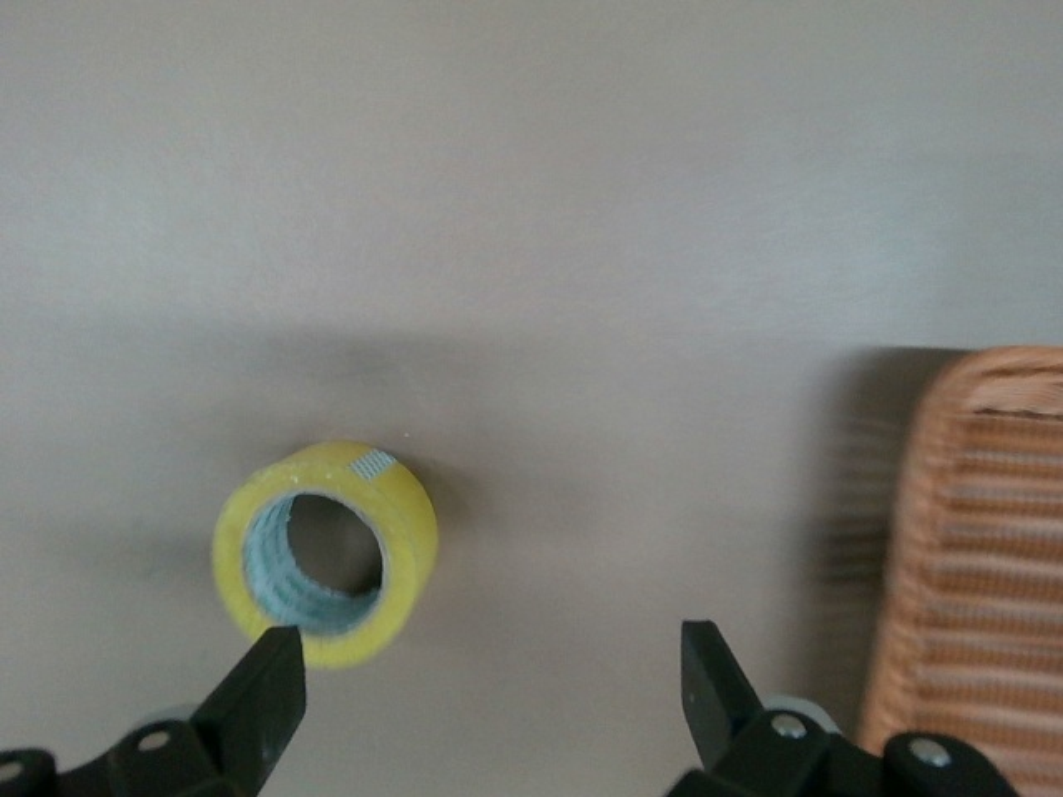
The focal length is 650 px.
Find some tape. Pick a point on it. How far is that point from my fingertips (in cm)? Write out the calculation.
Where the fingertips would meet: pixel (493, 635), depth ≈ 16.4 cm
Tape: pixel (263, 588), depth ≈ 33.0 cm
Forward = object depth - fingertip depth = 33.0 - 16.4 = 16.6 cm
Right of the fingertips ≈ -13.0 cm
Down from the fingertips ≈ 3.7 cm
Straight-line distance = √(forward² + right² + down²) = √(16.6² + (-13.0)² + 3.7²) = 21.4 cm
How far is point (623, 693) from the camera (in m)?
0.352
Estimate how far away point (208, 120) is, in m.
0.332
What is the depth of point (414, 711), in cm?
36.3
